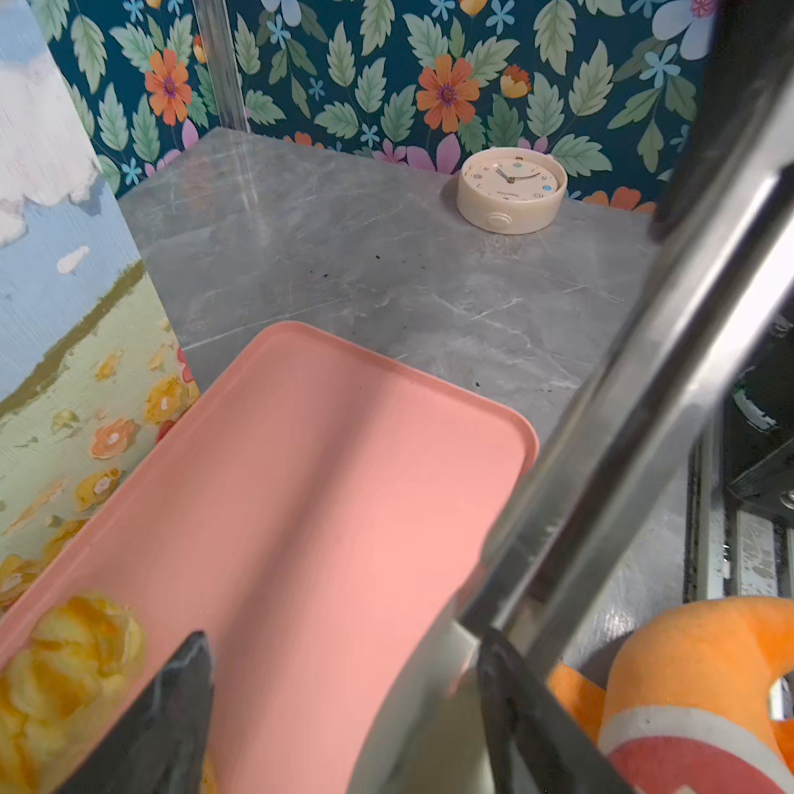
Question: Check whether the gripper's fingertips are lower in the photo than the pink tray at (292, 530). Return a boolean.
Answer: true

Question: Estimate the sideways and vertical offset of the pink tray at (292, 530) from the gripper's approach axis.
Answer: 3.8 cm left / 13.7 cm down

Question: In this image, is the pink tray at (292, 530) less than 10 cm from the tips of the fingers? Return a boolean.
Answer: false

